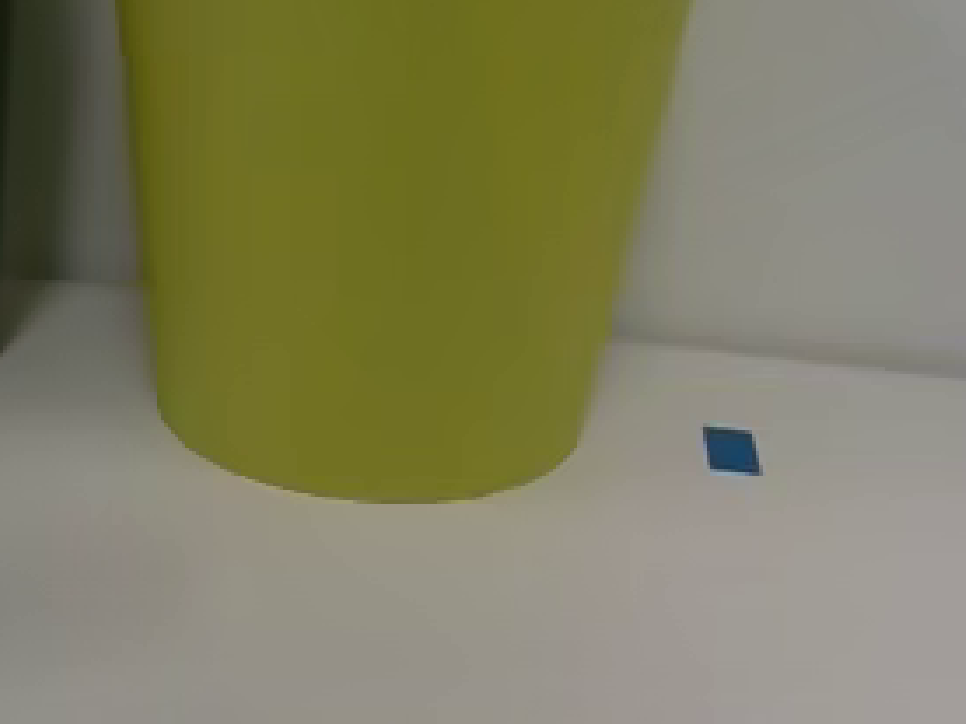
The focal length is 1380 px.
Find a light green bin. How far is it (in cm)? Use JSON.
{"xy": [400, 57], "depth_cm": 37.2}
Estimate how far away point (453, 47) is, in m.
0.372
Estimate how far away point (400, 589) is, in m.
0.405
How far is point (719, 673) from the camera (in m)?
0.381
